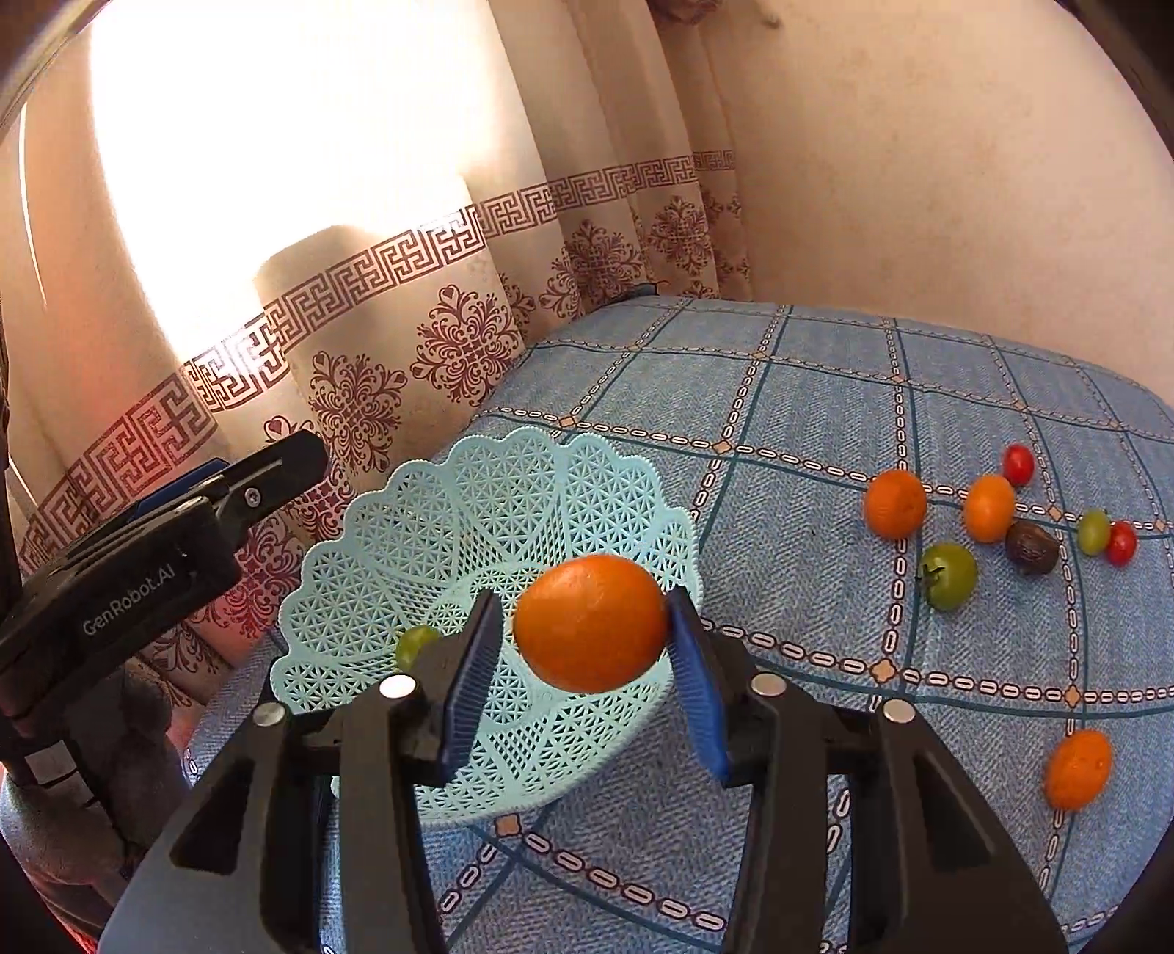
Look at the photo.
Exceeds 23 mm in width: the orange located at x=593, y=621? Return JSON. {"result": true}
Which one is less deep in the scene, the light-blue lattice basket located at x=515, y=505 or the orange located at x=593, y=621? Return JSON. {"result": "orange"}
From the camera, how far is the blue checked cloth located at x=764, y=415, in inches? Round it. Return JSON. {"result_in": 12}
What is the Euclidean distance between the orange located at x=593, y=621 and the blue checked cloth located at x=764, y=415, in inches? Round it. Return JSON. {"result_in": 10}
